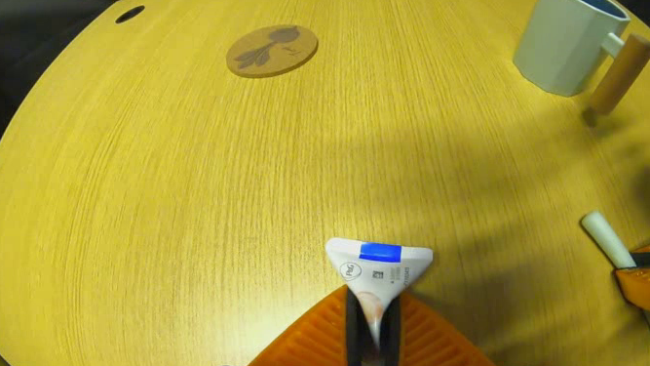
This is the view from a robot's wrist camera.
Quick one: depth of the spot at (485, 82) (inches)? 9 inches, roughly.
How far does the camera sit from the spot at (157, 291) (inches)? It's about 6 inches away.
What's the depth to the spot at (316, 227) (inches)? The camera is 7 inches from the spot at (316, 227).
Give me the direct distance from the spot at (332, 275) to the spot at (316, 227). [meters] Approximately 0.03 meters.
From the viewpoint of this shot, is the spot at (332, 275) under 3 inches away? no
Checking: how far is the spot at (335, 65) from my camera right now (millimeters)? It's 239 millimeters away.
